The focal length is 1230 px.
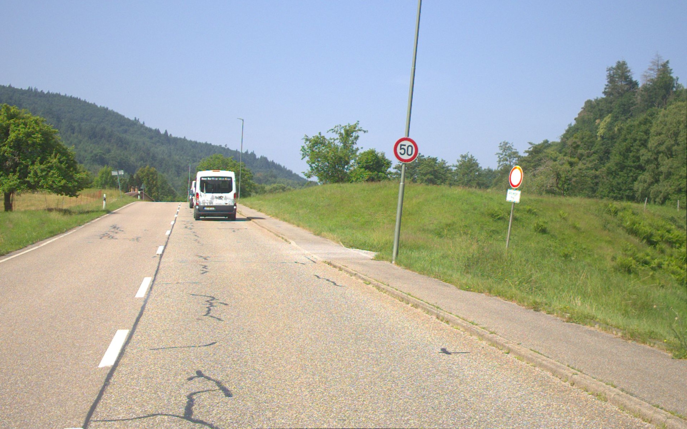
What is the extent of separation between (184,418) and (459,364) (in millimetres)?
3437

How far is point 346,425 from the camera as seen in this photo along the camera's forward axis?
817 cm

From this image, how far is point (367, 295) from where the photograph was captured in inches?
748

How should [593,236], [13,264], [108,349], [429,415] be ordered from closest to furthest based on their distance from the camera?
[429,415] < [108,349] < [13,264] < [593,236]

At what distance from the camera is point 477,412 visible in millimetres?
8750

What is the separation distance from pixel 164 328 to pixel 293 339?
5.81 ft

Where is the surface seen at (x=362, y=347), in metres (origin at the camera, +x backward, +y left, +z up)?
(-12.45, -0.22, -1.38)

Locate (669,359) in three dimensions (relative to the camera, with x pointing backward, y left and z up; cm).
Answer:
(-1153, -309, -139)

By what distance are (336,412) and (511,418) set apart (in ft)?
4.01

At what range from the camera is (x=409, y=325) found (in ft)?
47.6

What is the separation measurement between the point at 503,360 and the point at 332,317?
14.0ft

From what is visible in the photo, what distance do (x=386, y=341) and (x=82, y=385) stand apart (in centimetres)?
400

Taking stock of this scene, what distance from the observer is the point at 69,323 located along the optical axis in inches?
572

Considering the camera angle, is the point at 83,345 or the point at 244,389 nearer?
the point at 244,389

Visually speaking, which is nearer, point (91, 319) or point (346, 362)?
point (346, 362)

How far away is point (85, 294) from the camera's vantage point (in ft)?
60.9

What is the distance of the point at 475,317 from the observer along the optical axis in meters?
14.8

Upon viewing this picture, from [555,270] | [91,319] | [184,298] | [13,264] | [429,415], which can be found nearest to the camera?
[429,415]

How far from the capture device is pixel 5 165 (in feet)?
224

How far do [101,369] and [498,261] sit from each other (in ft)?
63.6

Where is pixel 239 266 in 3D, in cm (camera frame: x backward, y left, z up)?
(-2526, 209, -116)

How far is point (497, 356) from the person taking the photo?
1182 cm

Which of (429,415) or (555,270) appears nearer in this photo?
(429,415)
